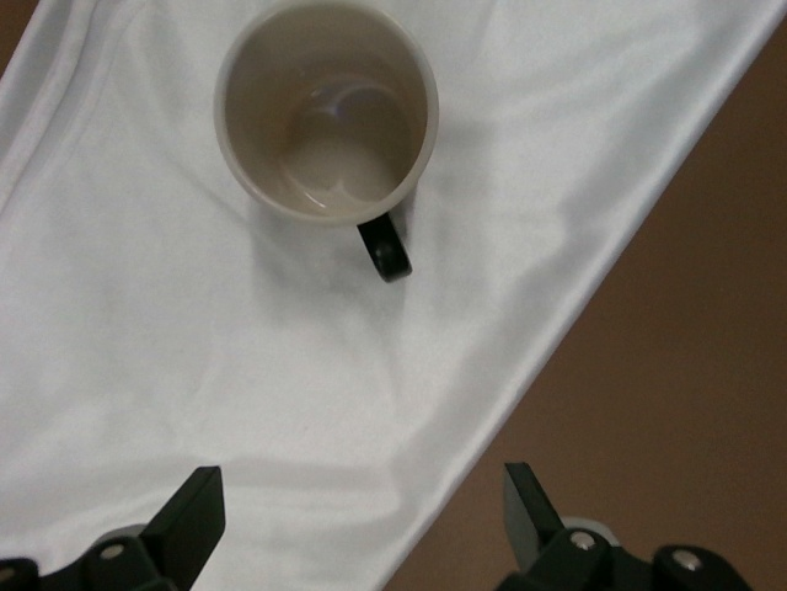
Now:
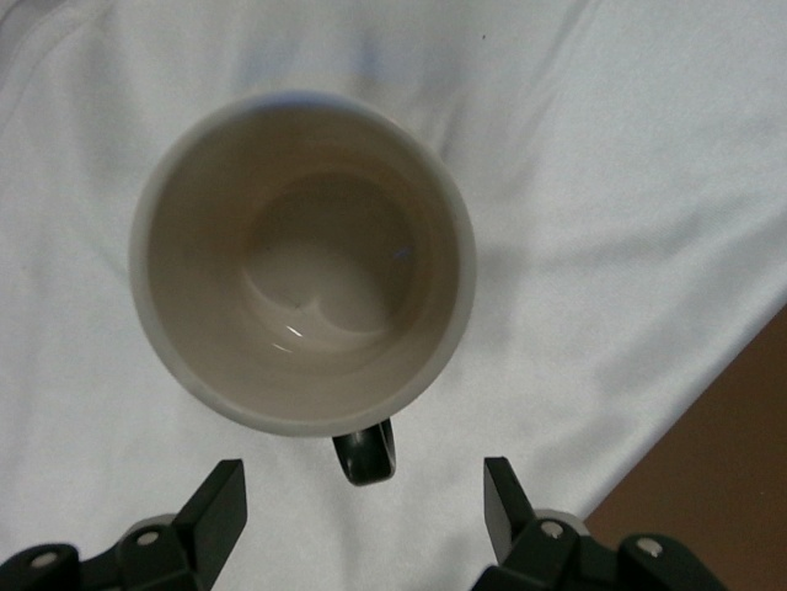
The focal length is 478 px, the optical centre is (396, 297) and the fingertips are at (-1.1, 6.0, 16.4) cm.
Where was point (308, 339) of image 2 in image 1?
[339, 210]
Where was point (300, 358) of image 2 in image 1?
[334, 217]
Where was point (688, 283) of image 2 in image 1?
[627, 123]
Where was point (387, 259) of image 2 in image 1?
[389, 141]
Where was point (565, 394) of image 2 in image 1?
[543, 227]
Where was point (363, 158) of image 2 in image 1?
[357, 57]
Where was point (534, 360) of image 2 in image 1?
[514, 205]
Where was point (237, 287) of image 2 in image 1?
[283, 178]
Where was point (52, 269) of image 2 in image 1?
[148, 191]
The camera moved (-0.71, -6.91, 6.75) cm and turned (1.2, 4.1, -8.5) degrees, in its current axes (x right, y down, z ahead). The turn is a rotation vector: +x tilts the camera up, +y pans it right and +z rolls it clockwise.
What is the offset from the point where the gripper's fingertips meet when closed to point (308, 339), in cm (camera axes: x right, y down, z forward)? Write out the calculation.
Match in image 1: (339, 210)
Lens distortion: small
With the camera's turn undone = (339, 210) rotated by (-1.2, -4.1, 8.5) degrees = (317, 209)
Parallax in y = 209 − 339 = -130 px
Pixels from centre = 209 − 297 = -88 px
Depth = (focal length × move down − pixels from centre × move ahead) / parallax = (478 × (-6.91) − (-88) × 6.75) / (-130) = (-3302.98 − (-594)) / (-130) = -2708.98 / (-130) = 20.8 cm
Right of the camera = (x − centre x) × depth / focal length = (308 − 396) × 20.8 / 478 = -3.8 cm
Down from the camera = (y − centre y) × depth / focal length = (339 − 297) × 20.8 / 478 = 1.8 cm
From the fingertips = (right, down, depth) − fingertips = (-3.8, 1.8, 20.8) − (-1.1, 6.0, 16.4) = (-2.7, -4.2, 4.4) cm
Between the fingers? no
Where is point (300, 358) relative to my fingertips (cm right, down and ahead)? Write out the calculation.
Match in image 1: (334, 217)
Lens distortion: small
With the camera's turn undone = (334, 217) rotated by (-1.2, -4.1, 8.5) degrees = (311, 216)
Parallax in y = 216 − 358 = -142 px
Pixels from centre = 216 − 297 = -81 px
Depth = (focal length × move down − pixels from centre × move ahead) / parallax = (478 × (-6.91) − (-81) × 6.75) / (-142) = (-3302.98 − (-546.75)) / (-142) = -2756.23 / (-142) = 19.4 cm
Right of the camera = (x − centre x) × depth / focal length = (300 − 396) × 19.4 / 478 = -3.9 cm
Down from the camera = (y − centre y) × depth / focal length = (358 − 297) × 19.4 / 478 = 2.5 cm
From the fingertips = (right, down, depth) − fingertips = (-3.9, 2.5, 19.4) − (-1.1, 6.0, 16.4) = (-2.8, -3.5, 3.0) cm
Between the fingers? no
